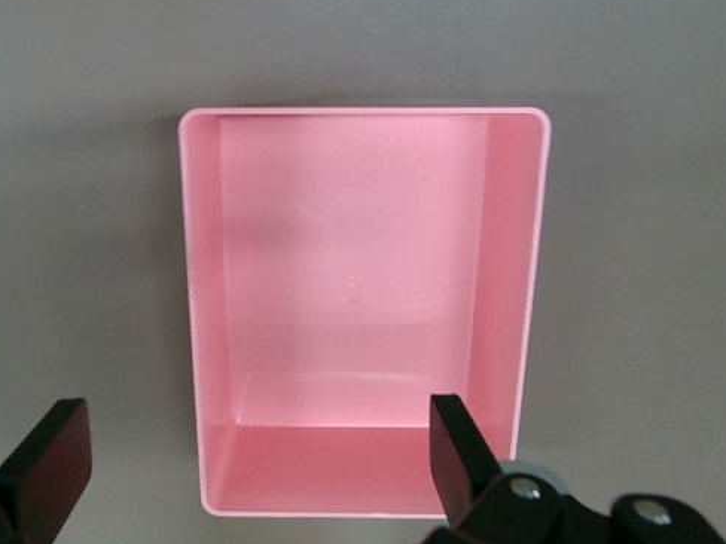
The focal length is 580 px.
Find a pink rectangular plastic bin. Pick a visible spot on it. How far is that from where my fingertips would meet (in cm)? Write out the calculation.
Where the fingertips would meet: pixel (260, 404), depth ≈ 16.4 cm
Pink rectangular plastic bin: pixel (511, 281), depth ≈ 42.8 cm
Ahead = object depth - fingertip depth = 42.8 - 16.4 = 26.4 cm
Right of the fingertips ≈ 16.9 cm
Down from the fingertips ≈ 0.4 cm
Straight-line distance = √(ahead² + right² + down²) = √(26.4² + 16.9² + 0.4²) = 31.3 cm
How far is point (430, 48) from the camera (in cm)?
45.3
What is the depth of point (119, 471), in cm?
56.4
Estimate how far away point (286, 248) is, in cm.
50.0
